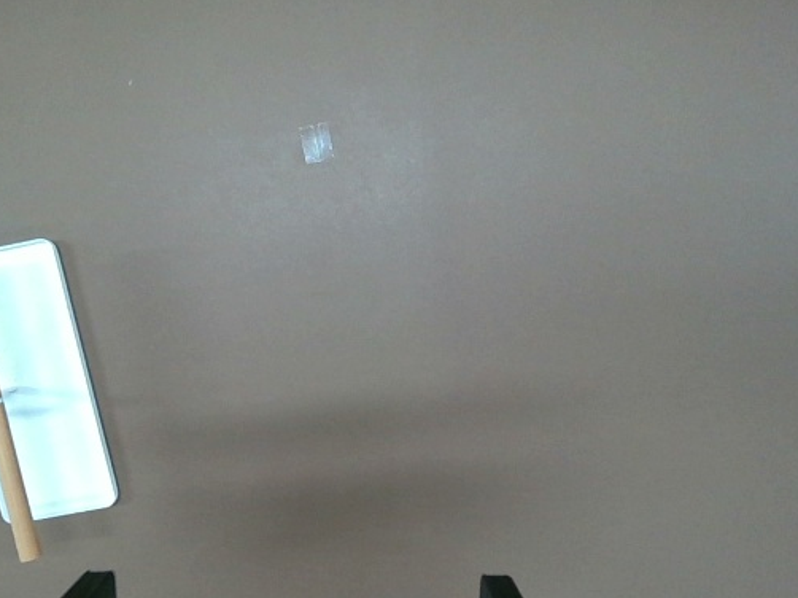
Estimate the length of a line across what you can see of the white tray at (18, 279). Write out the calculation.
Physical size ≈ 23.8 cm
Opposite edges: (9, 246), (79, 510)
Size in the image = √((79 − 9)² + (510 − 246)²) = 273 px
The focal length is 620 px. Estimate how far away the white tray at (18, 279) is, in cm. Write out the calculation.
Distance from the camera = focal length × physical size ÷ size in the image = 620 × 23.8 ÷ 273 = 54.1 cm
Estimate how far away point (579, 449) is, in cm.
53.5
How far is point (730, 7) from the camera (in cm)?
48.6
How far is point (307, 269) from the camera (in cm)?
52.1
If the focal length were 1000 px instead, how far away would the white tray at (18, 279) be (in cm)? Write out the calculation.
Distance from the camera = focal length × physical size ÷ size in the image = 1000 × 23.8 ÷ 273 = 87.2 cm
